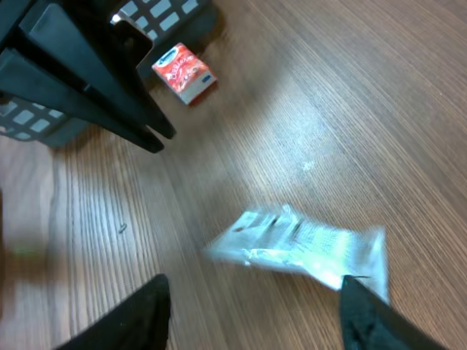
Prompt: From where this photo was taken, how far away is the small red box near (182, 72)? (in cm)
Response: 39.1 centimeters

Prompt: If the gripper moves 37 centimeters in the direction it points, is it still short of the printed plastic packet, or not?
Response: No

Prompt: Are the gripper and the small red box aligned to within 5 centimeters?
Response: No

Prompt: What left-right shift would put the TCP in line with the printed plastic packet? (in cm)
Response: 4.2 centimeters right

